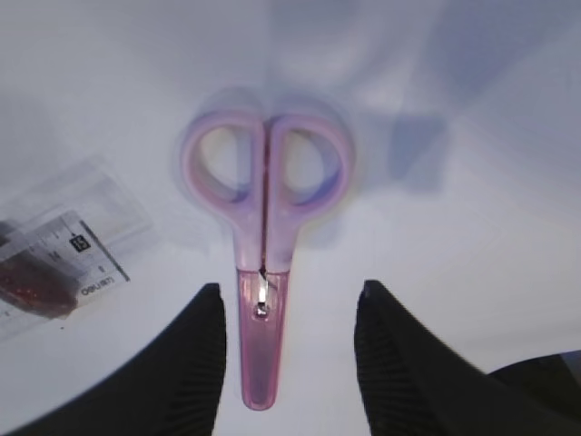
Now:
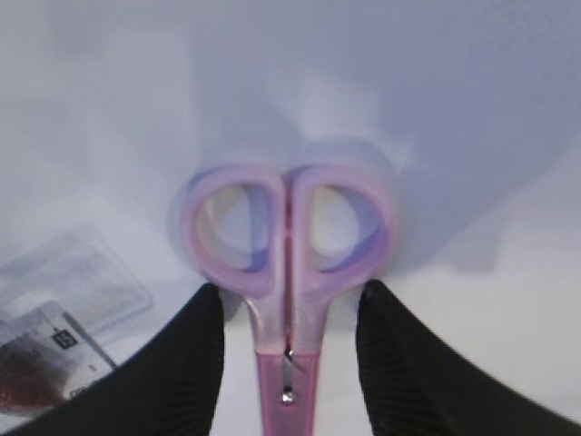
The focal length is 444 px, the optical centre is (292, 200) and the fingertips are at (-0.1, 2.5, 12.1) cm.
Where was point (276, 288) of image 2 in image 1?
[255, 215]
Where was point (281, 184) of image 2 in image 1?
[262, 129]
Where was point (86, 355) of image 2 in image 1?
[97, 257]
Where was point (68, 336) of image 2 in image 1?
[83, 240]
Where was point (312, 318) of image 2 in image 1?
[284, 241]
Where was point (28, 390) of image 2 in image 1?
[47, 288]
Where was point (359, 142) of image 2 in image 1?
[324, 94]
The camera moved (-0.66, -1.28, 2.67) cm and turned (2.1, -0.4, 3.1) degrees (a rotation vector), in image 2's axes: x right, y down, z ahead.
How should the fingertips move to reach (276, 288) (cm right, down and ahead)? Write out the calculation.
Match in image 1: (255, 215)
Lens distortion: small
With the camera's turn undone = (255, 215) rotated by (-2.1, 0.4, -3.1) degrees = (259, 233)
Parallax in y = 233 - 288 = -55 px
Pixels from centre = 233 - 200 = 33 px
Depth = (focal length × move down - pixels from centre × move ahead) / parallax = (444 × (-1.28) - 33 × 2.67) / (-55) = (-568.32 - 88.11) / (-55) = -656.43 / (-55) = 11.9 cm
Right of the camera = (x - centre x) × depth / focal length = (276 - 292) × 11.9 / 444 = -0.4 cm
Down from the camera = (y - centre y) × depth / focal length = (288 - 200) × 11.9 / 444 = 2.4 cm
From the fingertips = (right, down, depth) - fingertips = (-0.4, 2.4, 11.9) - (-0.1, 2.5, 12.1) = (-0.3, -0.1, -0.2) cm
Between the fingers? yes
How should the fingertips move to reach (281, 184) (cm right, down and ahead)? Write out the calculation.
Match in image 1: (262, 129)
Lens distortion: small
With the camera's turn undone = (262, 129) rotated by (-2.1, 0.4, -3.1) degrees = (262, 147)
Parallax in y = 147 - 184 = -37 px
Pixels from centre = 147 - 200 = -53 px
Depth = (focal length × move down - pixels from centre × move ahead) / parallax = (444 × (-1.28) - (-53) × 2.67) / (-37) = (-568.32 - (-141.51)) / (-37) = -426.81 / (-37) = 11.5 cm
Right of the camera = (x - centre x) × depth / focal length = (281 - 292) × 11.5 / 444 = -0.3 cm
Down from the camera = (y - centre y) × depth / focal length = (184 - 200) × 11.5 / 444 = -0.4 cm
From the fingertips = (right, down, depth) - fingertips = (-0.3, -0.4, 11.5) - (-0.1, 2.5, 12.1) = (-0.2, -2.9, -0.6) cm
Between the fingers? no
